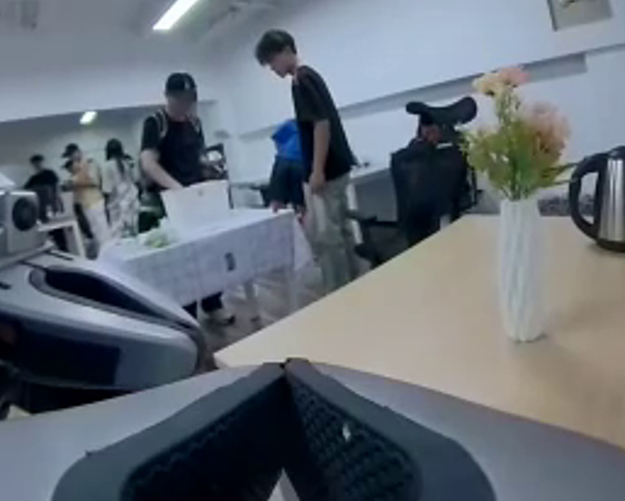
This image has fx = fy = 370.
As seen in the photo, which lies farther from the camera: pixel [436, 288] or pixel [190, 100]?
Measured from the camera, the farther of pixel [436, 288] and pixel [190, 100] is pixel [190, 100].
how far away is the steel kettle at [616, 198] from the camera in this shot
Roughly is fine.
In camera coordinates, the steel kettle at [616, 198] has a depth of 69 cm.
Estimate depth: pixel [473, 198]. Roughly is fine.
The distance from the camera to pixel [473, 198] is 301 cm.
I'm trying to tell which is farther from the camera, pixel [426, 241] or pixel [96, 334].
Of the two, pixel [426, 241] and pixel [96, 334], the farther is pixel [426, 241].
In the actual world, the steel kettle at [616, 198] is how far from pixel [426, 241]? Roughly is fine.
Measured point to point, the steel kettle at [616, 198] and pixel [426, 241] are 51 cm apart.
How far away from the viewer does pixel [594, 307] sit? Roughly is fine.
Measured from the camera, pixel [594, 307] is 53 cm away.
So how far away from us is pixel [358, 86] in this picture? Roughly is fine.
The depth of pixel [358, 86] is 365 cm.
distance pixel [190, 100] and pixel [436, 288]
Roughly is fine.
The real-world distance between pixel [190, 100] and pixel [436, 288] is approximately 169 cm.
